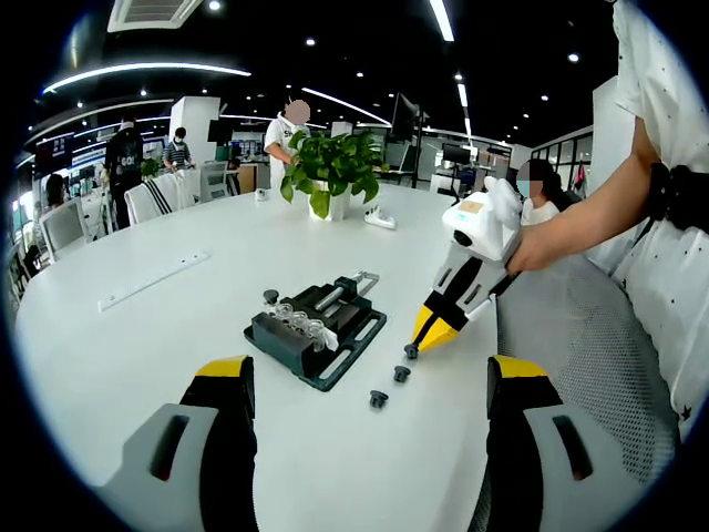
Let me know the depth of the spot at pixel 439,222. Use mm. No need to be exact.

933 millimetres

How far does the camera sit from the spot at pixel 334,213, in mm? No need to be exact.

729 millimetres

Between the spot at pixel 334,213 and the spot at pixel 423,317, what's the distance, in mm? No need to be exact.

540 millimetres

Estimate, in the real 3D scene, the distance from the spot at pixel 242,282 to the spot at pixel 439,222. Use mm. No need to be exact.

800 millimetres

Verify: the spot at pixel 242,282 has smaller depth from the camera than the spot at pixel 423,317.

no

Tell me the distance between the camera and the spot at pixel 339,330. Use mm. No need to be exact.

267 millimetres

